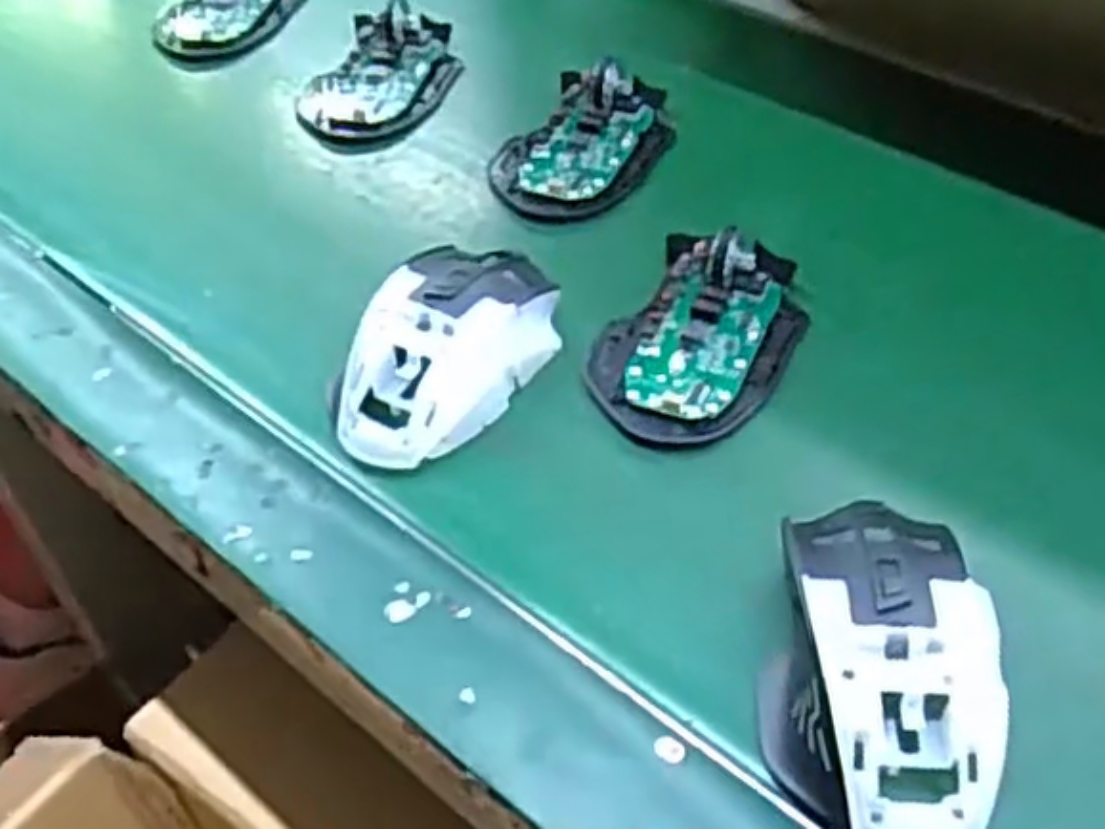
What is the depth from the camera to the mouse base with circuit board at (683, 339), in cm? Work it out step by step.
Edges: (765, 246), (632, 439)
Real size across the view ≈ 9.6 cm
Apparent size = √((765 − 632)² + (439 − 246)²) = 234 px
Focal length ≈ 1160 px
Depth = focal length × real size ÷ apparent size = 1160 × 9.6 ÷ 234 = 47.6 cm
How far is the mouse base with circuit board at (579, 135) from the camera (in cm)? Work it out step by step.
Edges: (639, 77), (525, 218)
Real size across the view ≈ 9.0 cm
Apparent size = √((639 − 525)² + (218 − 77)²) = 181 px
Depth = focal length × real size ÷ apparent size = 1160 × 9.0 ÷ 181 = 57.7 cm
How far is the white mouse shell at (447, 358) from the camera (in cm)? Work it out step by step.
Edges: (348, 351), (560, 351)
Real size across the view ≈ 8.5 cm
Apparent size = 560 − 348 = 212 px
Depth = focal length × real size ÷ apparent size = 1160 × 8.5 ÷ 212 = 46.5 cm
